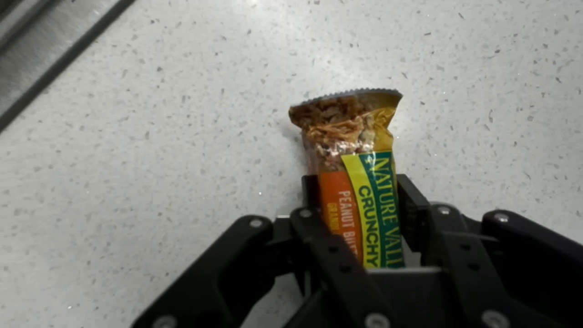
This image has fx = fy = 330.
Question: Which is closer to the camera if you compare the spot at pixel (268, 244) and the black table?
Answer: No black table in view, so I can't say.

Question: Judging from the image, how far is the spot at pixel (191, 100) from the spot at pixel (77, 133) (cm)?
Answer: I'd say 6.4 centimetres.

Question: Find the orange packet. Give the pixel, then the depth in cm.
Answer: (346, 141), 16.1 centimetres

